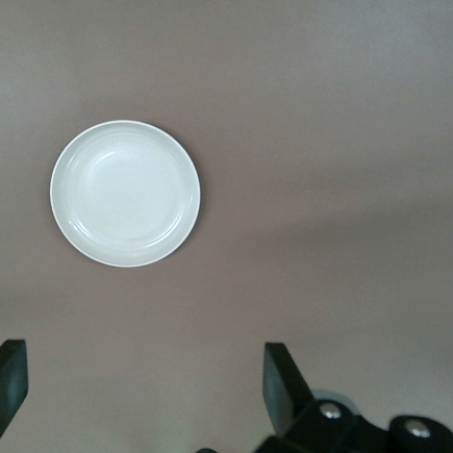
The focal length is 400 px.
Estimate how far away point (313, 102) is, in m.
0.532
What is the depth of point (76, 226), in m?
0.560
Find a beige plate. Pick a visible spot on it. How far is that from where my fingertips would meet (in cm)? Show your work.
Where the fingertips would meet: pixel (148, 351), depth ≈ 16.4 cm
Beige plate: pixel (126, 193), depth ≈ 55.4 cm
Forward = object depth - fingertip depth = 55.4 - 16.4 = 39.0 cm
Right of the fingertips ≈ -5.6 cm
Down from the fingertips ≈ -7.6 cm
Total distance = sqrt(forward^2 + right^2 + down^2) = sqrt(39.0^2 + (-5.6)^2 + (-7.6)^2) = 40.1 cm
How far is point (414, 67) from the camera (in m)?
0.522
